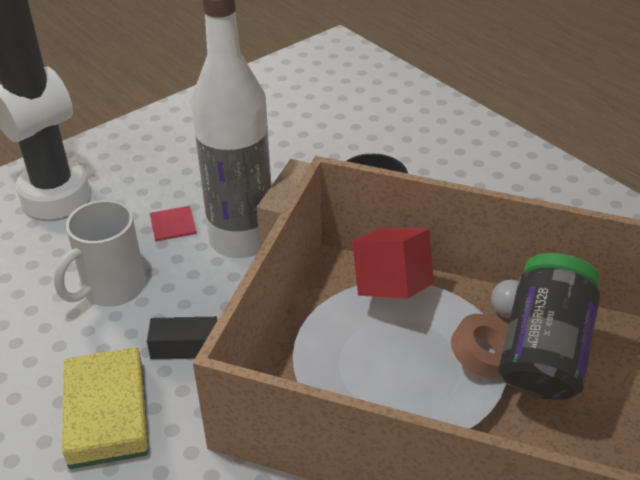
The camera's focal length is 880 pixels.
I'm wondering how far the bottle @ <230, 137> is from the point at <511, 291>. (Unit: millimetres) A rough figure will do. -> 322 mm
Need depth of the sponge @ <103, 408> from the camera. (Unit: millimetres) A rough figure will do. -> 799 mm
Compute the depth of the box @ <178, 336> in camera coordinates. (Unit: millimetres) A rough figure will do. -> 862 mm
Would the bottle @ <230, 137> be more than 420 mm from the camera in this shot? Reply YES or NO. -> YES
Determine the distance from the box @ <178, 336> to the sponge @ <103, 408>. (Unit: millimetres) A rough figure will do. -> 104 mm
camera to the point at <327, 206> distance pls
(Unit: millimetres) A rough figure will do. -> 956 mm
